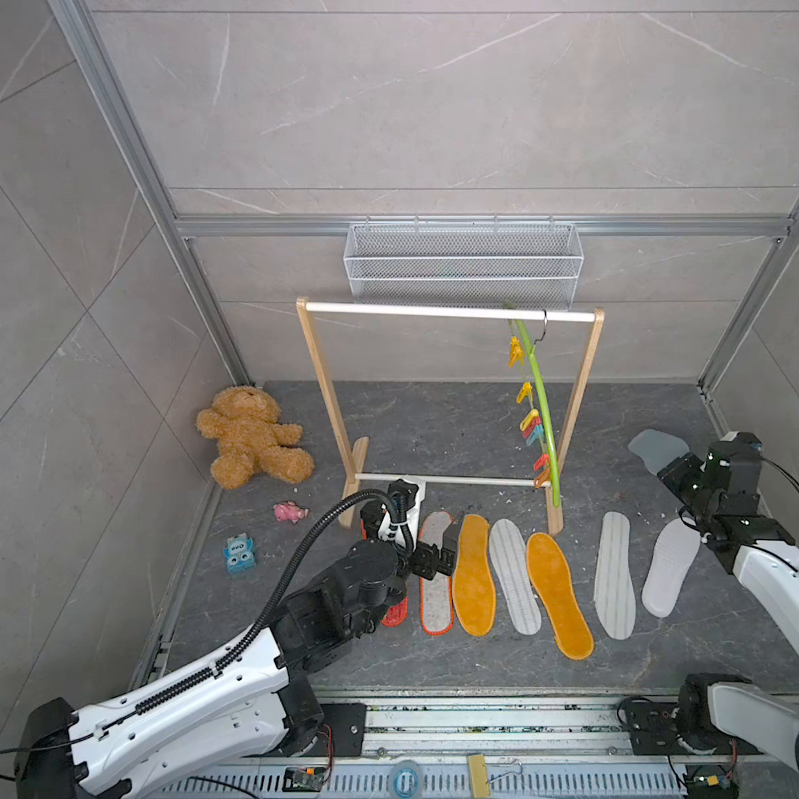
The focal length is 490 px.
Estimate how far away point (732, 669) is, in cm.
81.0
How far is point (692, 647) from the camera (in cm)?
83.4
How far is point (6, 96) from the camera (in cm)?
60.7
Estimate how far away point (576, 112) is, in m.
0.786
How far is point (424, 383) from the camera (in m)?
1.235
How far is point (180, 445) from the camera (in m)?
0.992
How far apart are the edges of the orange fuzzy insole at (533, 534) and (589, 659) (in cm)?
23.5
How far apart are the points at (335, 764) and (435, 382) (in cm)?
81.5
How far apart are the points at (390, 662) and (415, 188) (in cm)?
84.2
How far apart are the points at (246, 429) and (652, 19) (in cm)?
100.4
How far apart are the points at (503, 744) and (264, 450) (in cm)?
69.5
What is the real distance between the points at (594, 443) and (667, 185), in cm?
53.8
